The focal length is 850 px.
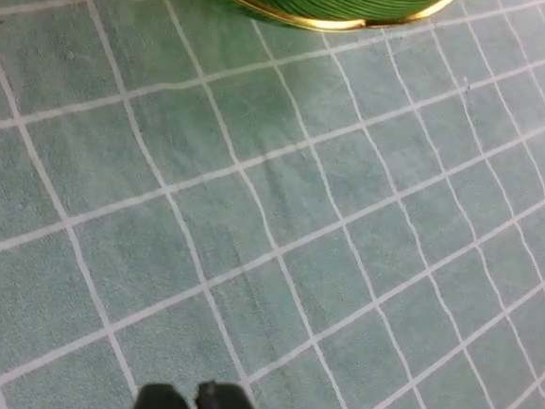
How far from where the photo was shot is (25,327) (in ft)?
0.870

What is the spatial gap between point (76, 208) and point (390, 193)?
0.604 ft

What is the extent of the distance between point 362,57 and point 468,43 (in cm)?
10.9

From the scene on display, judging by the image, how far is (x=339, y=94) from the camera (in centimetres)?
42.4

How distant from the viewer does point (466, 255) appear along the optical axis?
0.457 meters

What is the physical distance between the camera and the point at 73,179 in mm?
296

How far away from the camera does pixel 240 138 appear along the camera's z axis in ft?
1.195

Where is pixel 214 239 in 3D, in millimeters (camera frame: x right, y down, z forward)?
(-23, 14, 335)

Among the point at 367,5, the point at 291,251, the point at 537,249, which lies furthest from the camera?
the point at 537,249

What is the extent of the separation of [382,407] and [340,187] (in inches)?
3.97

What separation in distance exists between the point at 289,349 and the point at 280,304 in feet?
0.061

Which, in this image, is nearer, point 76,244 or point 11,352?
point 11,352

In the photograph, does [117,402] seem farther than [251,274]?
No

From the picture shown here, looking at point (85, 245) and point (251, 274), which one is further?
point (251, 274)

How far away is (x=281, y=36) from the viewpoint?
0.407 meters

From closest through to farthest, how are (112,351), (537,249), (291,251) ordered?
(112,351)
(291,251)
(537,249)

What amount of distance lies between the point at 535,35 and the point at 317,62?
0.237 metres

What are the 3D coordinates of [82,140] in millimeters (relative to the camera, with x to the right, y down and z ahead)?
(-68, -23, 304)

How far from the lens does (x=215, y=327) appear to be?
1.057 ft

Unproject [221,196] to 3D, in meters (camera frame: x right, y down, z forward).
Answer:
(-0.021, -0.003, 0.345)

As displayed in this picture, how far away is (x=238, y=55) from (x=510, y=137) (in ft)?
0.711

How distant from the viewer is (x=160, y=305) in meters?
0.306

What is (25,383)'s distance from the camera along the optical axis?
10.18 inches
